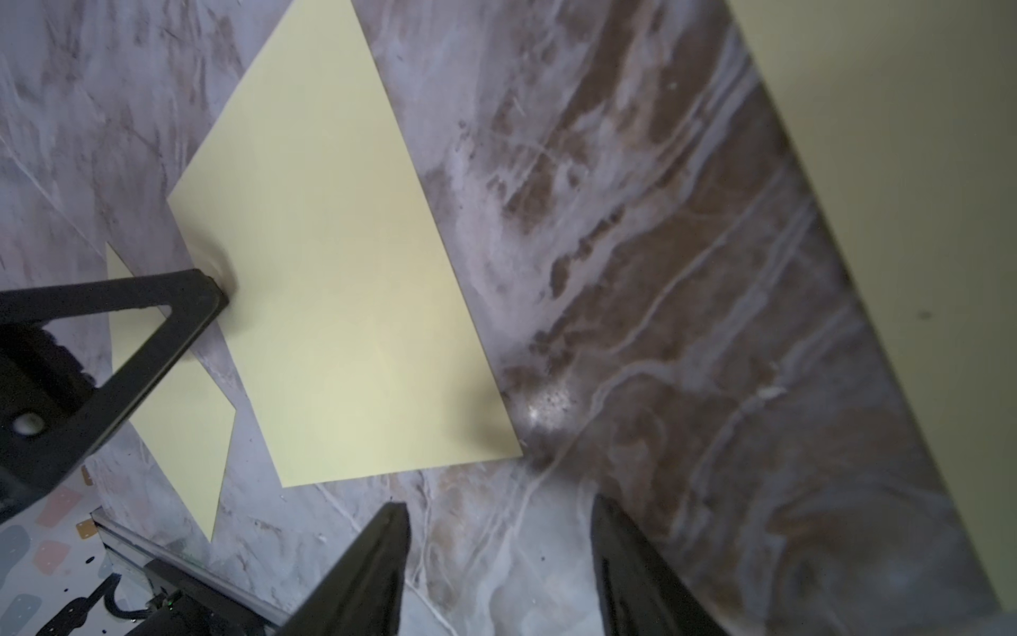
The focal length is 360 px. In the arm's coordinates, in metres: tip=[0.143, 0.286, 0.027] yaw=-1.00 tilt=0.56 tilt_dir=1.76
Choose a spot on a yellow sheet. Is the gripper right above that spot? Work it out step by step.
Yellow sheet: at (891, 80)
Where the gripper would land: (527, 485)
Error right in the image ≈ 0.059 m
Error up in the image ≈ 0.093 m
Image right, in the arm's axes = (cos(yaw), sin(yaw)) = (cos(-1.00), sin(-1.00)) = (0.540, -0.841)
Image up, in the arm's axes = (-sin(yaw), cos(yaw)) = (0.841, 0.540)
Move = error right * image right + error up * image up = 0.059 * (0.540, -0.841) + 0.093 * (0.841, 0.540) = (0.110, 0.001) m
Goal = tip + move = (0.143, 0.286) + (0.110, 0.001) = (0.253, 0.287) m
Distance to move = sqrt(0.110^2 + 0.001^2) = 0.110 m
Lined up (within 0.02 m)? 0.110 >= 0.02, so no
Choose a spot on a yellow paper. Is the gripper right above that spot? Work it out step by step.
Yellow paper: at (355, 343)
Where the gripper would land: (527, 485)
Error right in the image ≈ -0.070 m
Error up in the image ≈ 0.030 m
Image right, in the arm's axes = (cos(yaw), sin(yaw)) = (cos(-1.00), sin(-1.00)) = (0.540, -0.841)
Image up, in the arm's axes = (-sin(yaw), cos(yaw)) = (0.841, 0.540)
Move = error right * image right + error up * image up = -0.070 * (0.540, -0.841) + 0.030 * (0.841, 0.540) = (-0.013, 0.075) m
Goal = tip + move = (0.143, 0.286) + (-0.013, 0.075) = (0.130, 0.361) m
Distance to move = sqrt((-0.013)^2 + 0.075^2) = 0.076 m
Lined up (within 0.02 m)? 0.076 >= 0.02, so no
